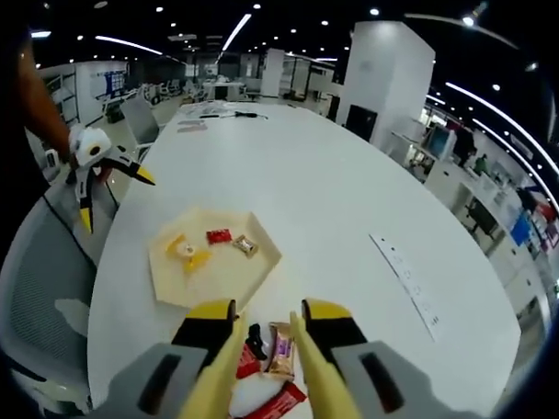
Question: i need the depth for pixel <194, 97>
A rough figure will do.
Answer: 4.8 m

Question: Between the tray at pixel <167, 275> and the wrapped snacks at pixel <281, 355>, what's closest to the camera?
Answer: the wrapped snacks

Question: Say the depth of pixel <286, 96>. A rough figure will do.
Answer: 5.9 m

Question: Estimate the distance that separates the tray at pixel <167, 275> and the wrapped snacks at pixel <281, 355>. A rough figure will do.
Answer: 0.2 m

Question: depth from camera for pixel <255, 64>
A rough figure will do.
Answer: 5.1 m

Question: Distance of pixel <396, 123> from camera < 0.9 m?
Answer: no

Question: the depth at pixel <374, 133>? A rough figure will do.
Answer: 2.4 m

